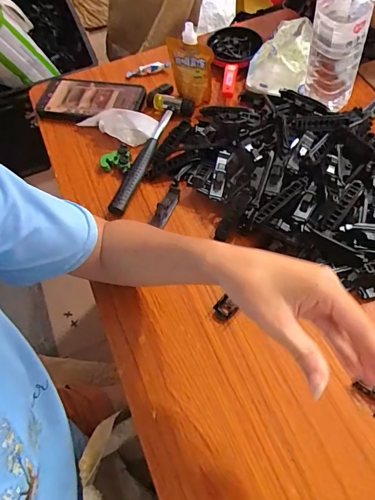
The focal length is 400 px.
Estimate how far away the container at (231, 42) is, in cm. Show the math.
Edges: (206, 43), (262, 43)
Real size ~ 9.4 cm
Size in pixels = 262 - 206 = 56 px
Distance from the camera = focal length * real size / size in pixels = 400 * 9.4 / 56 = 67.1 cm
